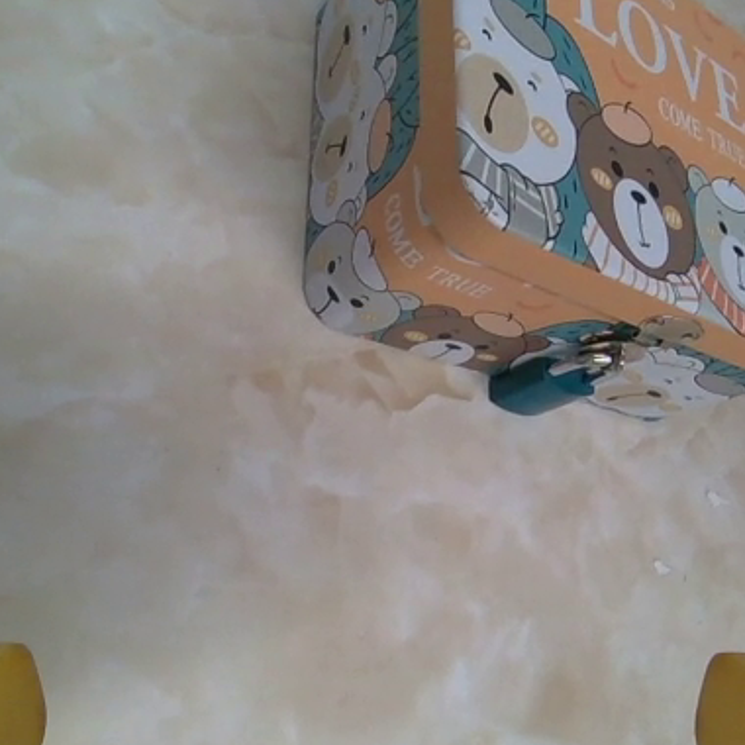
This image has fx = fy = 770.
1. Estimate how far the orange tin box at 557,157 sits to the left or right of the gripper tips. In meters, please.
Something like 0.046m right.
2. How far ahead, along the approach direction, is the orange tin box at 557,157 from the gripper fingers (meters)?
0.130m from the fingertips.
3. Where is the orange tin box at 557,157 vertically relative to where my hand is pointing, in the wrist camera image (meters)?
Target offset 0.044m up.
